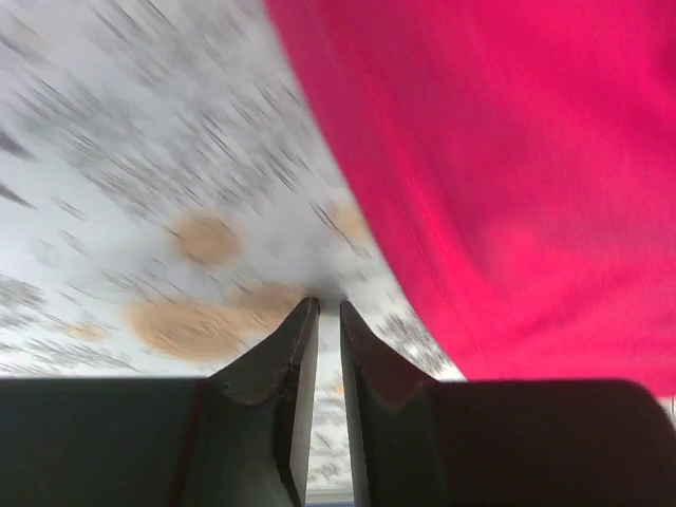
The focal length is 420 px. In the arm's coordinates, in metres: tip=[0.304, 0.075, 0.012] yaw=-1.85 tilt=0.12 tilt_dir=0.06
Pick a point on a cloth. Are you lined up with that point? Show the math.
Cloth: at (501, 132)
Spot straight below the gripper: (326, 305)
Offset right in the picture ≈ 0.041 m
Offset up in the picture ≈ 0.071 m
Picture right, in the arm's axes = (cos(yaw), sin(yaw)) = (cos(-1.85), sin(-1.85)) = (-0.276, -0.961)
Picture up, in the arm's axes = (-sin(yaw), cos(yaw)) = (0.961, -0.276)
Move = offset right * picture right + offset up * picture up = 0.041 * (-0.276, -0.961) + 0.071 * (0.961, -0.276) = (0.057, -0.059) m
Goal = tip + move = (0.304, 0.075) + (0.057, -0.059) = (0.361, 0.016) m
Length of the move = sqrt(0.057^2 + (-0.059)^2) = 0.082 m
Lined up (within 0.02 m)? 0.082 >= 0.02, so no
